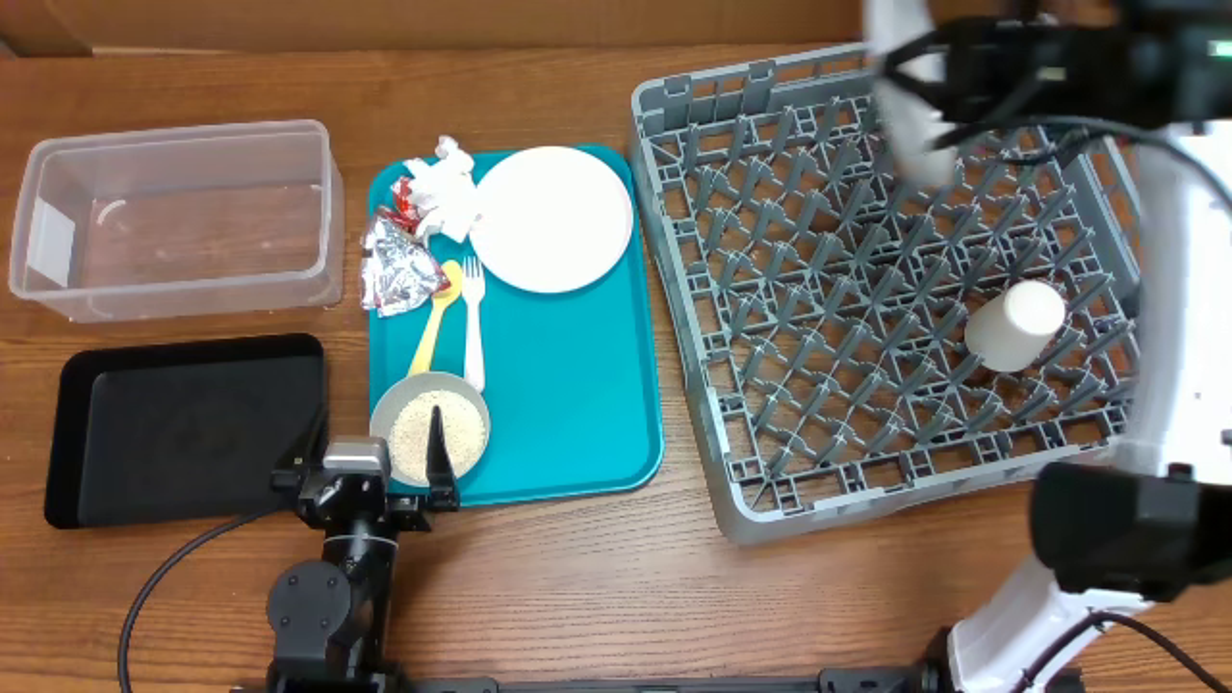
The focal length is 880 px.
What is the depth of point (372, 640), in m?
0.659
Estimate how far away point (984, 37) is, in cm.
55.2
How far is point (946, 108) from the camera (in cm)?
58.0
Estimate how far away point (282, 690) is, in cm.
64.0
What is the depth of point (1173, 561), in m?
0.483
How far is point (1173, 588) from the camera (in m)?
0.500
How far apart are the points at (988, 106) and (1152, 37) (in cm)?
13.3
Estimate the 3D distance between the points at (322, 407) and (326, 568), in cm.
18.7
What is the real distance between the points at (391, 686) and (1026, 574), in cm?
46.0
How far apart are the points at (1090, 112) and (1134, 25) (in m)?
0.053
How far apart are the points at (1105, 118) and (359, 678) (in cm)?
62.1
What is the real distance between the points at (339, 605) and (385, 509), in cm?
10.9
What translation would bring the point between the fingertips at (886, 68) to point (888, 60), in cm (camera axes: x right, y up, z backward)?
-0.1, 0.3, 0.7
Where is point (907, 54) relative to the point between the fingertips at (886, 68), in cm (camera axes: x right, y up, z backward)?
0.8, 0.2, 2.3
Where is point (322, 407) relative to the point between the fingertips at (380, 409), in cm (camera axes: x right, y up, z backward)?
-4.7, 0.2, 1.0
